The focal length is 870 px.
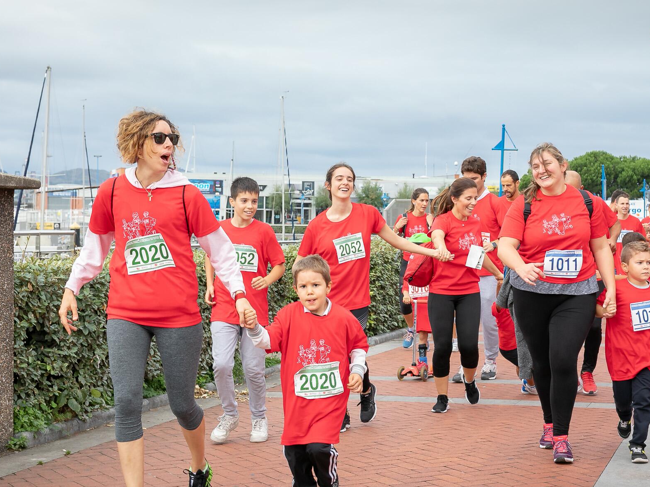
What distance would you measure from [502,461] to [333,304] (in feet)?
5.86

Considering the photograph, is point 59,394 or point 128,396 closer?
point 128,396

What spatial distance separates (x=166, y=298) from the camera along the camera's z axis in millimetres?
4455

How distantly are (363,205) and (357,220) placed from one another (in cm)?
21

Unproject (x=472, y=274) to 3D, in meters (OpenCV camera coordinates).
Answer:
(1.29, 0.27, 7.54)

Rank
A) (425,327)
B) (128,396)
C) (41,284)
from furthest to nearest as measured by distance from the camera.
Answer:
(425,327), (41,284), (128,396)

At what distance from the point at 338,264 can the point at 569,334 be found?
1855 mm

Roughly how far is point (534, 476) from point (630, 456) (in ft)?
2.79

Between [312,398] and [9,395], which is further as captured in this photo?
[9,395]

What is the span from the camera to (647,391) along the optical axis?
5804 mm

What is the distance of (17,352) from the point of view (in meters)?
6.44

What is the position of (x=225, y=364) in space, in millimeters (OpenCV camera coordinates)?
(-754, 918, 6541)

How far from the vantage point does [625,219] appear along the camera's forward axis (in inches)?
466

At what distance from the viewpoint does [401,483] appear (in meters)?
5.40

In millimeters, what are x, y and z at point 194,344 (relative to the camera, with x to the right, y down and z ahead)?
(-691, 539, 4607)

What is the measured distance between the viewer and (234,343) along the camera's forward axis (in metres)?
6.57

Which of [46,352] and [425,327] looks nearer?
[46,352]

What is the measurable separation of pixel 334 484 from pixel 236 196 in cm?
268

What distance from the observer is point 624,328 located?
597 cm

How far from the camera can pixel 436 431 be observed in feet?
22.6

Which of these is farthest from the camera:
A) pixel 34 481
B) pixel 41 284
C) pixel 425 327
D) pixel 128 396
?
pixel 425 327

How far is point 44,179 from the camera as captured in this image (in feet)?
161

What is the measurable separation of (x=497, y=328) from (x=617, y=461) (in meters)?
3.65
